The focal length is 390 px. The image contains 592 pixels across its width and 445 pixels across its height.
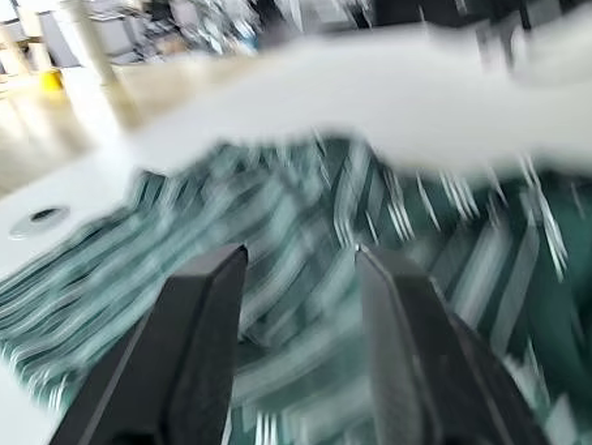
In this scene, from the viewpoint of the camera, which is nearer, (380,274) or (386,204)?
(380,274)

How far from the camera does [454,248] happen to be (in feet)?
0.72

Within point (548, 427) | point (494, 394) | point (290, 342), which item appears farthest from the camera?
point (290, 342)

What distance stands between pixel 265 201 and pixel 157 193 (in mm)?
117

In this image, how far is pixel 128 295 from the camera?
0.857ft

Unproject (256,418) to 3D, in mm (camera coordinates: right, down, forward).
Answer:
(-17, 83, 169)

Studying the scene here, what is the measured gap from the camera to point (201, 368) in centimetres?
6.4

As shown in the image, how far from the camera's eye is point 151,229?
1.048ft

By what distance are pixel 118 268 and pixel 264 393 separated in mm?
167

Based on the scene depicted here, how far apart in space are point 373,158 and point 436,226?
0.267 ft

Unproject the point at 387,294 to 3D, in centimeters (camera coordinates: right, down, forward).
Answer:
(1.7, 1.3, 7.3)

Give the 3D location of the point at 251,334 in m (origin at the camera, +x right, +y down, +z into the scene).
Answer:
(-0.024, 0.060, 0.209)

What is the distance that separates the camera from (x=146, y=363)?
58 mm

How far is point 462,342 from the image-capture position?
0.210ft

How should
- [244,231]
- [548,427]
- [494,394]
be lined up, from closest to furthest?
[494,394]
[548,427]
[244,231]

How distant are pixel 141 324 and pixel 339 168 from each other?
0.25 m

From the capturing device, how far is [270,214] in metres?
0.29

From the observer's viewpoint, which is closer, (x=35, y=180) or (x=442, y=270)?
(x=442, y=270)

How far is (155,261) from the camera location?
28.4 centimetres

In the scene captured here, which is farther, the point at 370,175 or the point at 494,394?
the point at 370,175

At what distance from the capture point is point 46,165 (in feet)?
1.67

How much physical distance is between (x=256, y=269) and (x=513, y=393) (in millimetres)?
197

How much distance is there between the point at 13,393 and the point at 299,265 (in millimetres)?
175
